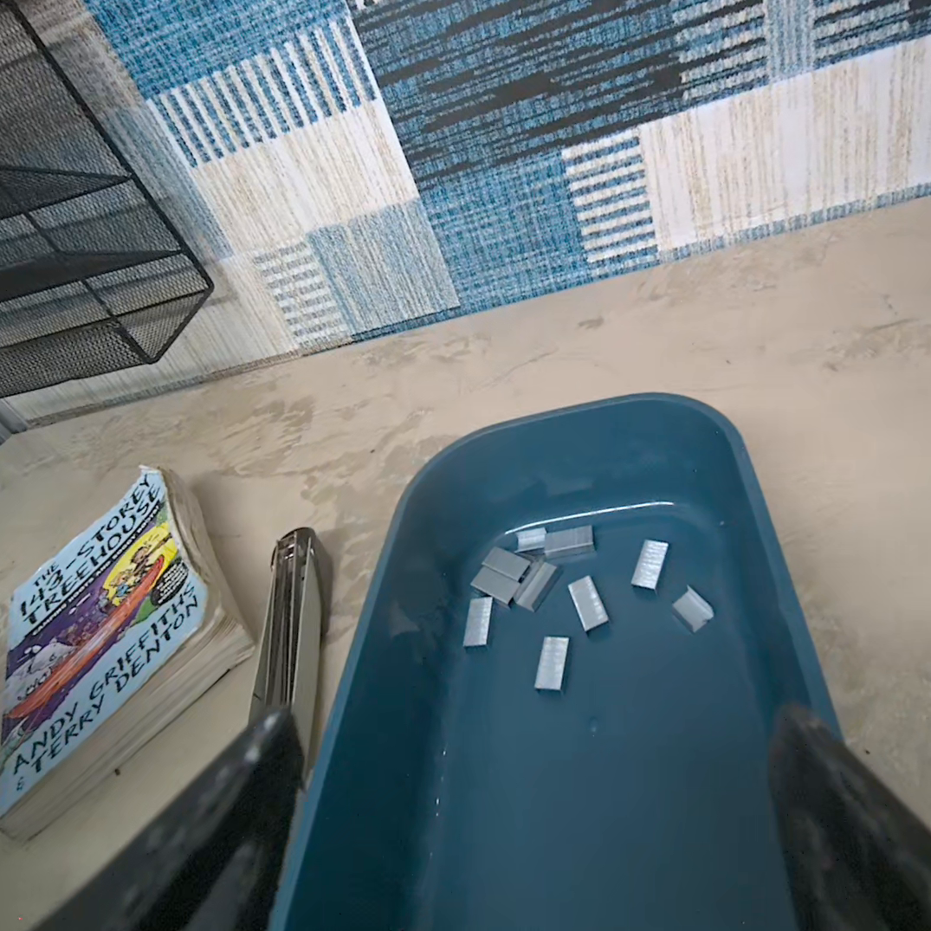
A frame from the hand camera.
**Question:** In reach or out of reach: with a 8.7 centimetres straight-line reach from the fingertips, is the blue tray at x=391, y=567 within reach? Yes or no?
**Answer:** no

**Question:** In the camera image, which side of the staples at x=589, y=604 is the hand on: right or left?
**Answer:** left

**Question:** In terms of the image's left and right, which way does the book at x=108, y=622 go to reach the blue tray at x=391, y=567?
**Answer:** right

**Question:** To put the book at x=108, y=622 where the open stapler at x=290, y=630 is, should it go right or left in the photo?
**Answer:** right

